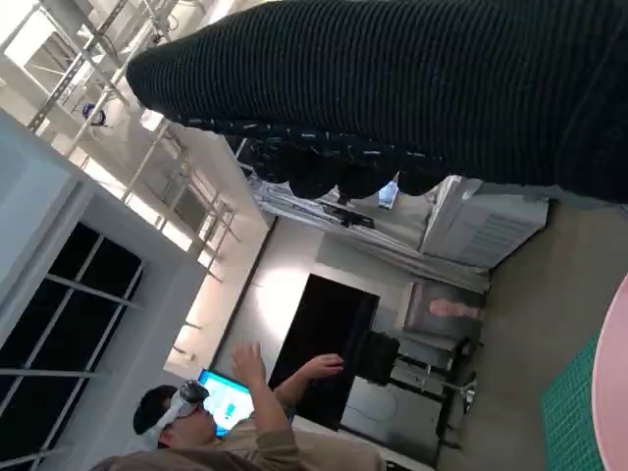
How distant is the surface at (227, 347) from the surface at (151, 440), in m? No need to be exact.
Roughly 2.72m
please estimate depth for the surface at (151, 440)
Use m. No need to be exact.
Roughly 1.07m
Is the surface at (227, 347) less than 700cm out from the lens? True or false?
True
